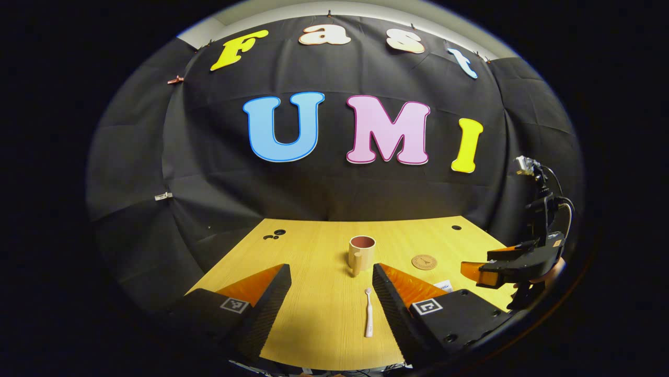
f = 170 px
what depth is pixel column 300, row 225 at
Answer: 0.728 metres.
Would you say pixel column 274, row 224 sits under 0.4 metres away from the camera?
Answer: No.
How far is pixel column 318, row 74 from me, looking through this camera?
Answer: 0.495 metres.
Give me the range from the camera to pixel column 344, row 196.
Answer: 0.706 metres.
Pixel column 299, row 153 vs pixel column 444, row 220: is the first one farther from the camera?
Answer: No.
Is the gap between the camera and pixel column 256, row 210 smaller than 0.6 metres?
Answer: No.
